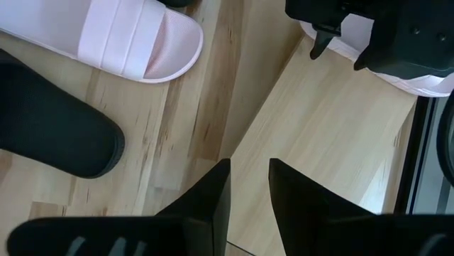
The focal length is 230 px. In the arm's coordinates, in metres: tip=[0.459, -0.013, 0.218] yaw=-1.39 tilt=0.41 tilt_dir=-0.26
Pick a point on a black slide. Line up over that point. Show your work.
Black slide: pixel (55, 131)
Spot straight below the gripper: (209, 143)
Error right in the picture ≈ -0.182 m
Error up in the picture ≈ 0.018 m
Picture right, in the arm's axes = (cos(yaw), sin(yaw)) = (cos(-1.39), sin(-1.39)) = (0.180, -0.984)
Picture up, in the arm's axes = (-sin(yaw), cos(yaw)) = (0.984, 0.180)
Move = error right × picture right + error up × picture up = -0.182 × (0.180, -0.984) + 0.018 × (0.984, 0.180) = (-0.015, 0.182) m
Goal = tip + move = (0.459, -0.013) + (-0.015, 0.182) = (0.444, 0.169) m
Length of the move = √((-0.015)² + 0.182²) = 0.183 m
Lined up before moving (within 0.02 m)? 0.183 ≥ 0.02, so no
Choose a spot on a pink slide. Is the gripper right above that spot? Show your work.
Pink slide: pixel (128, 36)
Spot straight below the gripper: (209, 143)
Error right in the picture ≈ -0.096 m
Error up in the picture ≈ 0.122 m
Picture right, in the arm's axes = (cos(yaw), sin(yaw)) = (cos(-1.39), sin(-1.39)) = (0.180, -0.984)
Picture up, in the arm's axes = (-sin(yaw), cos(yaw)) = (0.984, 0.180)
Move = error right × picture right + error up × picture up = -0.096 × (0.180, -0.984) + 0.122 × (0.984, 0.180) = (0.103, 0.116) m
Goal = tip + move = (0.459, -0.013) + (0.103, 0.116) = (0.562, 0.103) m
Length of the move = √(0.103² + 0.116²) = 0.155 m
Lined up (within 0.02 m)? 0.155 ≥ 0.02, so no
